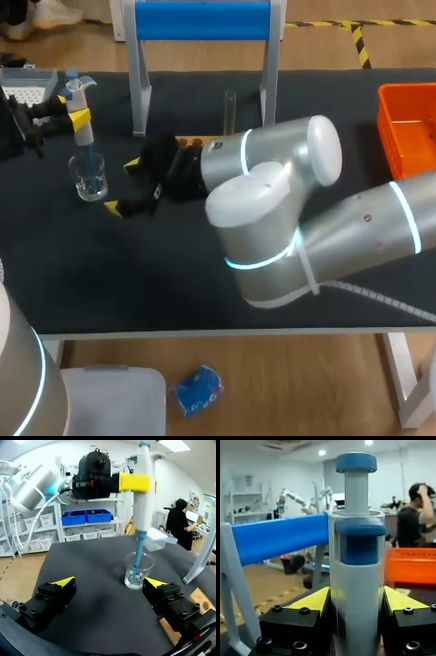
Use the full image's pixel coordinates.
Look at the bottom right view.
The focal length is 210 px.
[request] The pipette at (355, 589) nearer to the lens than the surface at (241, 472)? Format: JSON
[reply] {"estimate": true}
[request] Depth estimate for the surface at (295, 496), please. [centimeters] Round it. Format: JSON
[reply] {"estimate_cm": 303}
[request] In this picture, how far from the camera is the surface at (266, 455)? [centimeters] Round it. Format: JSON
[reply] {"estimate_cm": 500}
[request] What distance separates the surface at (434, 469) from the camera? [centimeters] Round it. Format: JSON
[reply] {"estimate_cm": 454}
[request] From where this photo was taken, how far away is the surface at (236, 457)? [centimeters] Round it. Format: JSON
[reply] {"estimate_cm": 437}
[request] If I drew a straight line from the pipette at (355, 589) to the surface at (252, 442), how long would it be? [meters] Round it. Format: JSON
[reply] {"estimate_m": 4.94}
